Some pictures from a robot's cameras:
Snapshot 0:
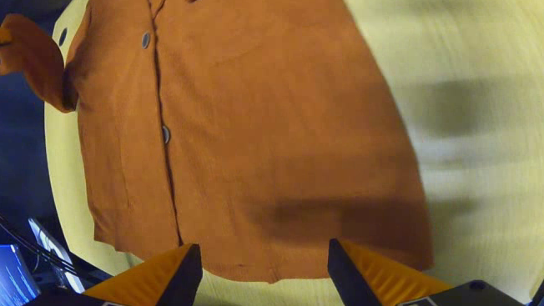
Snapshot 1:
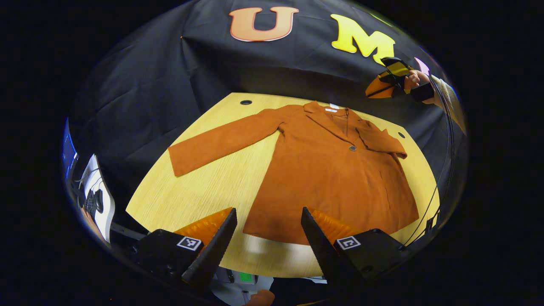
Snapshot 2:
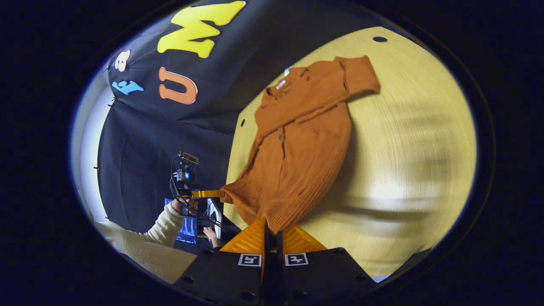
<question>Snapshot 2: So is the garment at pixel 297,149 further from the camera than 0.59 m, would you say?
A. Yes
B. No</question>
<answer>B</answer>
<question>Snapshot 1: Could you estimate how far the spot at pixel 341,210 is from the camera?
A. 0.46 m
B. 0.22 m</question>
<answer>B</answer>
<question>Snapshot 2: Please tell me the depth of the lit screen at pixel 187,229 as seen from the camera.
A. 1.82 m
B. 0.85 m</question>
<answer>B</answer>
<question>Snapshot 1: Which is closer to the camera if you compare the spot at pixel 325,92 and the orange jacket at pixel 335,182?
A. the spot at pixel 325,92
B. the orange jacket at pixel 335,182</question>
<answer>B</answer>
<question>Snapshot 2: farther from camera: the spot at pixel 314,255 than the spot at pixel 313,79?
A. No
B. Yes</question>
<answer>A</answer>
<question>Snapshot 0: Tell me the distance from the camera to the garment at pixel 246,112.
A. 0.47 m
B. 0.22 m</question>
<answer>B</answer>
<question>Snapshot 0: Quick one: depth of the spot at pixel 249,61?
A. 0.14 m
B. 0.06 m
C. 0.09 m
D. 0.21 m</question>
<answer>D</answer>
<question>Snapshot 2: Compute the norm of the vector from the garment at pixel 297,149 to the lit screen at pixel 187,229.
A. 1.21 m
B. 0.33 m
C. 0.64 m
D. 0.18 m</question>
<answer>A</answer>
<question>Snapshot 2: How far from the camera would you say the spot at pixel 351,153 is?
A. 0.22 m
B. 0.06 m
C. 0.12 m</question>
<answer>A</answer>
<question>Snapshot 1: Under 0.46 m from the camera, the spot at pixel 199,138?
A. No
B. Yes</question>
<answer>B</answer>
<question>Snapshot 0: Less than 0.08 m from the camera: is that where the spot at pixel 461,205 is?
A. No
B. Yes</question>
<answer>A</answer>
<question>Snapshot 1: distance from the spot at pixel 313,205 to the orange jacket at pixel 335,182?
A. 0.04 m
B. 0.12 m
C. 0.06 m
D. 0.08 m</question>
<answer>D</answer>
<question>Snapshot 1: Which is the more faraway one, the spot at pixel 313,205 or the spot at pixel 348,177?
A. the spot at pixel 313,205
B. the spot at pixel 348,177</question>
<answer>B</answer>
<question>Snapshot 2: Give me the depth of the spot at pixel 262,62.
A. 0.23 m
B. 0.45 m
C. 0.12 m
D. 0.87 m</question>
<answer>B</answer>
